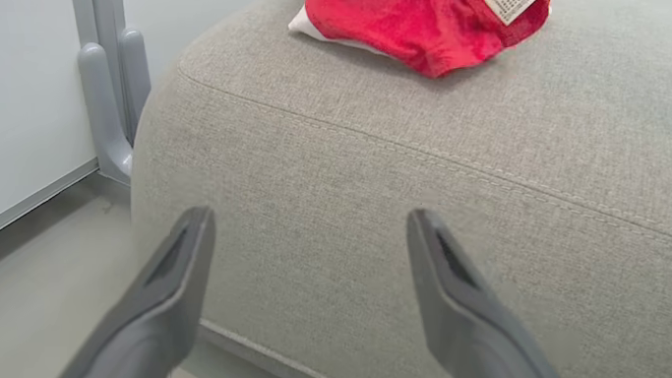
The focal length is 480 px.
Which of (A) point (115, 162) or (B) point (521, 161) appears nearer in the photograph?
(B) point (521, 161)

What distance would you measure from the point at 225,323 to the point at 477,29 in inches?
11.90

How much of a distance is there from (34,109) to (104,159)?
0.412 feet

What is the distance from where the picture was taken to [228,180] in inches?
13.06

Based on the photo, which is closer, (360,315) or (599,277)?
(599,277)

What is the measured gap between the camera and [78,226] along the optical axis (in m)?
0.633

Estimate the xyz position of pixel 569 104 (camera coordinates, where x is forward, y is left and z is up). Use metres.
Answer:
(0.325, -0.152, 0.055)

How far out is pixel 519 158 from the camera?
11.65 inches

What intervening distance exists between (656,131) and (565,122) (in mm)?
58

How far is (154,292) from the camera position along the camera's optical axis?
0.077 meters

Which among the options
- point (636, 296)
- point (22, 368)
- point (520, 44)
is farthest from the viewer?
point (22, 368)

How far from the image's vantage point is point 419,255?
10.1 cm

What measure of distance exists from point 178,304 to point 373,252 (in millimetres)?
239

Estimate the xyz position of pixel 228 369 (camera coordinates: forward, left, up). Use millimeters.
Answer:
(505, 115, -195)

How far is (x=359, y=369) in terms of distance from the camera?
36.4cm

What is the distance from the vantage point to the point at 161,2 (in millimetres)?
668

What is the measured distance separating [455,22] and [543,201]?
0.133 meters

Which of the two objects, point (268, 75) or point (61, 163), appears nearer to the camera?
point (268, 75)

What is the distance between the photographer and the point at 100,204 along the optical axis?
67.8 cm

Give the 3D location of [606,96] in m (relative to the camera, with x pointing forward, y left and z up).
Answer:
(0.335, -0.182, 0.062)

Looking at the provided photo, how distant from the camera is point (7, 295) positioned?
1.726 ft

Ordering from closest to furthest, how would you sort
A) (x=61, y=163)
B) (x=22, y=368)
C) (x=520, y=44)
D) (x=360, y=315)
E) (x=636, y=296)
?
(x=636, y=296)
(x=360, y=315)
(x=520, y=44)
(x=22, y=368)
(x=61, y=163)

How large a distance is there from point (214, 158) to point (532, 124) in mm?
211
